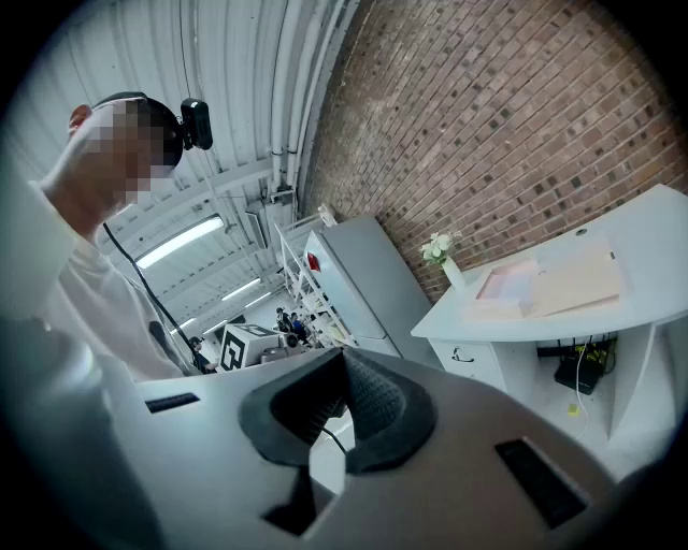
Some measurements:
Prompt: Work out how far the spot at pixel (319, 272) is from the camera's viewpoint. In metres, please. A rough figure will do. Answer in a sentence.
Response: Seen from the camera, the spot at pixel (319, 272) lies at a depth of 1.3 meters.

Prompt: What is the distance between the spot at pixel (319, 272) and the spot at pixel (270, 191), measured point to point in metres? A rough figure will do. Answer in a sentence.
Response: The 3D distance between the spot at pixel (319, 272) and the spot at pixel (270, 191) comes to 1.5 meters.

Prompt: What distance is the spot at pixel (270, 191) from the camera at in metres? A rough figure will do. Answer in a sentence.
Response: The z-distance from the camera to the spot at pixel (270, 191) is 2.0 meters.

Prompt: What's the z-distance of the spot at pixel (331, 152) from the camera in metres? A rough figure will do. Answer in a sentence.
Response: In camera coordinates, the spot at pixel (331, 152) has a depth of 1.4 meters.

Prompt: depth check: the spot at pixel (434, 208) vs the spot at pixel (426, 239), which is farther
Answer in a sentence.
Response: Between the spot at pixel (434, 208) and the spot at pixel (426, 239), the object deeper in the scene is the spot at pixel (426, 239).

